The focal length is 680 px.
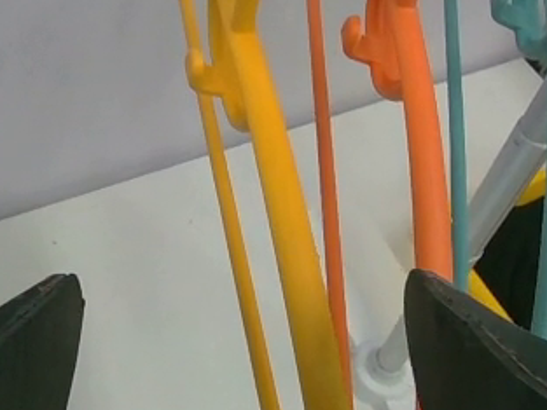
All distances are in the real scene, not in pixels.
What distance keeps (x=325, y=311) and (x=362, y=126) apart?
2.253 feet

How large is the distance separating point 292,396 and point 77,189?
1.030 feet

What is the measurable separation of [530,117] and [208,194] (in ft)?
1.503

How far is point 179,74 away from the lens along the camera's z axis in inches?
26.03

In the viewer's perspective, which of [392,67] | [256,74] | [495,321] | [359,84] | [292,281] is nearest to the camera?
[495,321]

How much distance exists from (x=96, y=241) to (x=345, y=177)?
0.288 meters

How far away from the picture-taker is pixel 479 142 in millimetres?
851

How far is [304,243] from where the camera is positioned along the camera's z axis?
0.167m

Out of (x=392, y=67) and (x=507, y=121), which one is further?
(x=507, y=121)

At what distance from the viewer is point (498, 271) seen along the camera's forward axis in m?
0.693

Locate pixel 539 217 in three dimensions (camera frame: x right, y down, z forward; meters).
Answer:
(0.272, 0.012, 0.714)

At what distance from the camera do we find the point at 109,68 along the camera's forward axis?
612 millimetres

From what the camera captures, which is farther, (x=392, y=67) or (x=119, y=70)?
(x=119, y=70)

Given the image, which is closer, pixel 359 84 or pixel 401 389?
pixel 401 389

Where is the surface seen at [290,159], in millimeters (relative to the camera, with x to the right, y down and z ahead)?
(4, -12, 177)

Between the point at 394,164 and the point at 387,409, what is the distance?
0.297 meters

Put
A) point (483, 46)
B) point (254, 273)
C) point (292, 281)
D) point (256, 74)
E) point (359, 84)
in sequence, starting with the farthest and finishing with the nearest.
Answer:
point (483, 46) > point (359, 84) > point (254, 273) > point (256, 74) > point (292, 281)

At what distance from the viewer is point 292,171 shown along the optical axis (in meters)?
0.175

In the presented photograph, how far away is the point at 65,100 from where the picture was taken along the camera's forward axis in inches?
24.29

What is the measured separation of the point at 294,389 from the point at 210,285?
0.132 m

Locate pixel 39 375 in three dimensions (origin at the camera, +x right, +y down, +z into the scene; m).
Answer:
(-0.041, 0.030, 0.118)

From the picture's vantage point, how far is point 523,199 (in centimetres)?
73.3

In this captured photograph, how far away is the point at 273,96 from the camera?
0.617 ft
